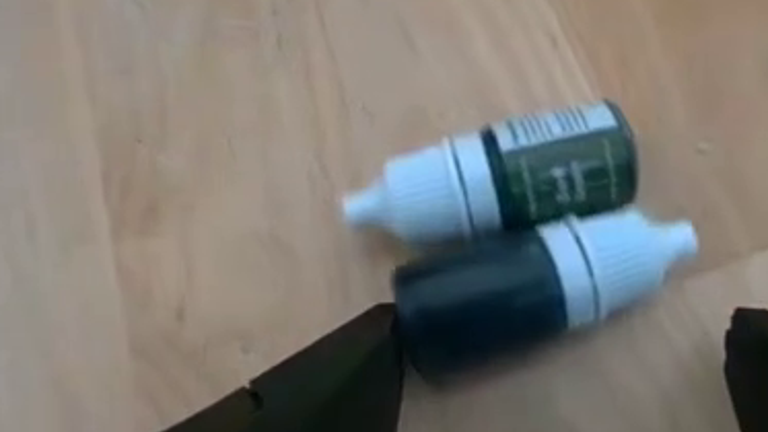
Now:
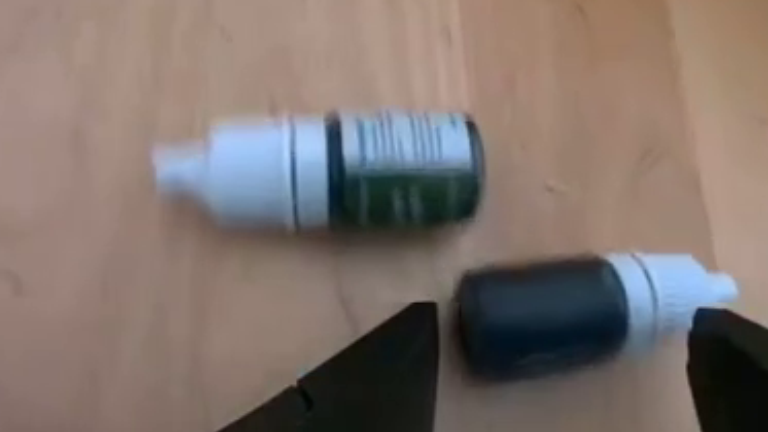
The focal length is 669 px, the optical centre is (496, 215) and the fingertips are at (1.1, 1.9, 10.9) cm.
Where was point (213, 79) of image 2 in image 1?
[367, 152]
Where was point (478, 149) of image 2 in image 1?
[629, 133]
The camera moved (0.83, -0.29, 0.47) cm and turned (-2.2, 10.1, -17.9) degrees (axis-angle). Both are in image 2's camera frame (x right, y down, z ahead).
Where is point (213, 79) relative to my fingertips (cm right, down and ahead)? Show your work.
In image 1: (367, 152)
Lens distortion: small
Without the rotation = (367, 152) rotated by (2.2, -10.1, 17.9) degrees = (272, 65)
Parallax in x = 272 − 213 = 59 px
Pixels from centre = 272 − 496 = -224 px
Depth = (focal length × move right − pixels from centre × move ahead) / parallax = (669 × 0.83 − (-224) × 0.47) / 59 = (555.27 − (-105.28)) / 59 = 660.55 / 59 = 11.2 cm
Right of the camera = (x − centre x) × depth / focal length = (213 − 496) × 11.2 / 669 = -4.7 cm
Down from the camera = (y − centre y) × depth / focal length = (79 − 215) × 11.2 / 669 = -2.3 cm
Offset = (right, down, depth) − fingertips = (-4.7, -2.3, 11.2) − (1.1, 1.9, 10.9) = (-5.8, -4.2, 0.3) cm
Between the fingers? no
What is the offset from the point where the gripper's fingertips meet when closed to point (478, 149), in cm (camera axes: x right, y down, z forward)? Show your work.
In image 1: (629, 133)
Lens distortion: small
Without the rotation = (629, 133) rotated by (2.2, -10.1, 17.9) degrees = (534, 135)
Parallax in x = 534 − 478 = 56 px
Pixels from centre = 534 − 496 = 38 px
Depth = (focal length × move right − pixels from centre × move ahead) / parallax = (669 × 0.83 − 38 × 0.47) / 56 = (555.27 − 17.86) / 56 = 537.41 / 56 = 9.6 cm
Right of the camera = (x − centre x) × depth / focal length = (478 − 496) × 9.6 / 669 = -0.3 cm
Down from the camera = (y − centre y) × depth / focal length = (149 − 215) × 9.6 / 669 = -0.9 cm
Offset = (right, down, depth) − fingertips = (-0.3, -0.9, 9.6) − (1.1, 1.9, 10.9) = (-1.4, -2.8, -1.3) cm
Between the fingers? no
